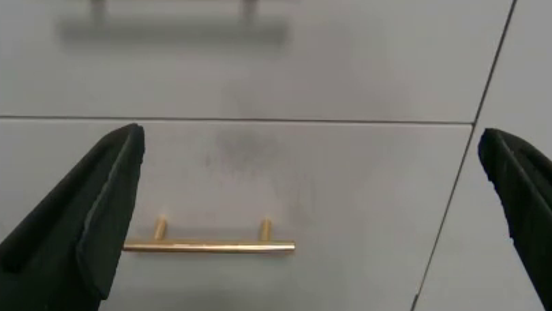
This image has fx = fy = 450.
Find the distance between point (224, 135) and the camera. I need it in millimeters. Approximately 364mm
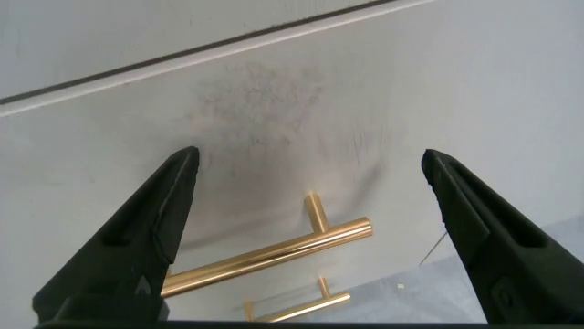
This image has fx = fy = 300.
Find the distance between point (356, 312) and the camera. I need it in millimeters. Approximately 596mm
